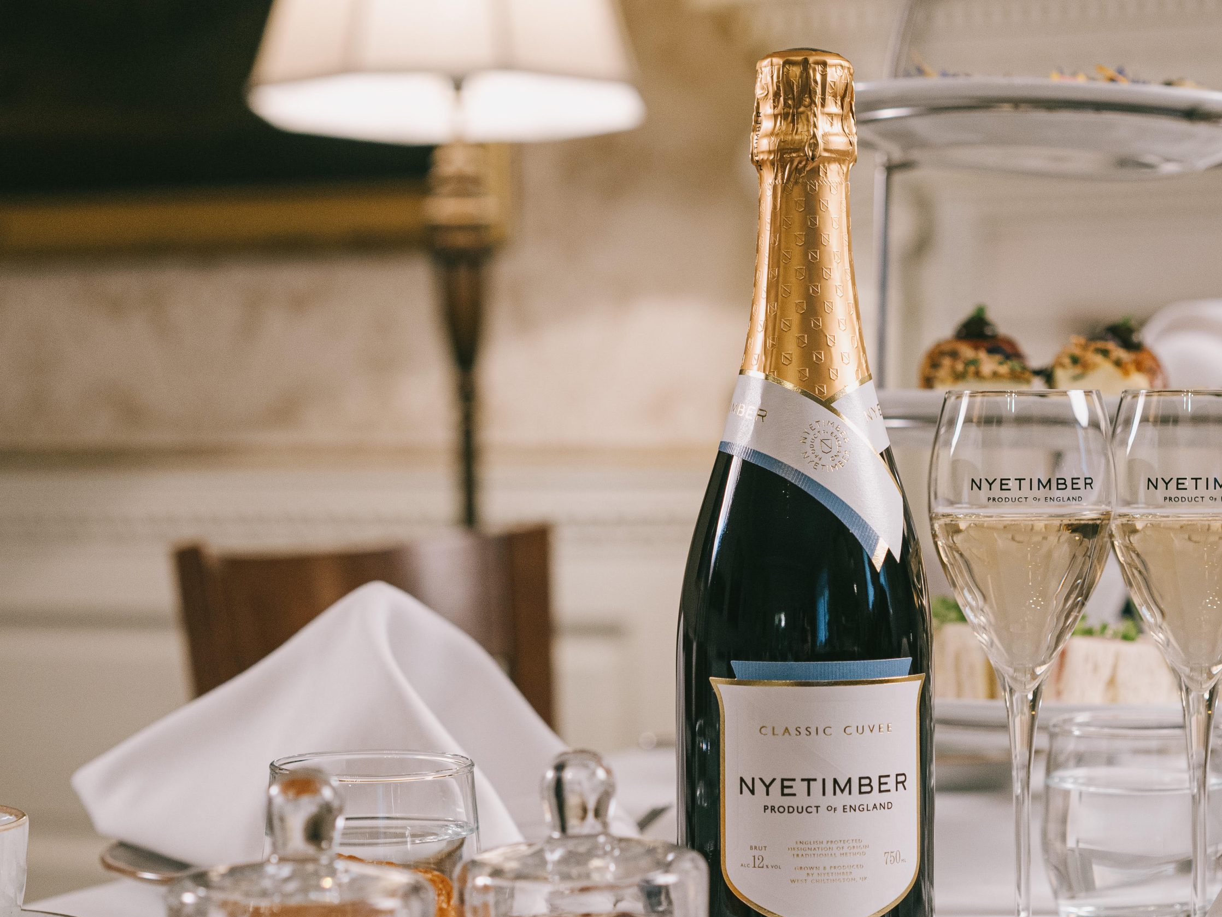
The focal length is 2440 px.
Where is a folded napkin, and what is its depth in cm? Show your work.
Position in the image: (326, 710)
Opposite edges: (76, 790), (515, 691)
Span in the image = √((515 - 76)² + (790 - 691)²) = 450 px
Physical span ≈ 18.0 cm
Distance = focal length × physical span / span in the image = 2440 × 18.0 / 450 = 97.6 cm
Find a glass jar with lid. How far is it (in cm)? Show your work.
Position in the image: (586, 877)
Opposite edges: (463, 868), (705, 887)
Span in the image = √((705 - 463)² + (887 - 868)²) = 243 px
Physical span ≈ 6.9 cm
Distance = focal length × physical span / span in the image = 2440 × 6.9 / 243 = 69.3 cm
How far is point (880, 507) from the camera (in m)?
0.860
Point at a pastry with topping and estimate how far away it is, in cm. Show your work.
Position in the image: (1107, 362)
Opposite edges: (1039, 373), (1157, 359)
Span in the image = √((1157 - 1039)² + (373 - 359)²) = 119 px
Physical span ≈ 5.6 cm
Distance = focal length × physical span / span in the image = 2440 × 5.6 / 119 = 114.8 cm
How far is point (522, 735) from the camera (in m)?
1.035
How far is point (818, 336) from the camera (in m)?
0.842
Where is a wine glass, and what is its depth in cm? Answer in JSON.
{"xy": [1023, 594], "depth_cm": 85.2}
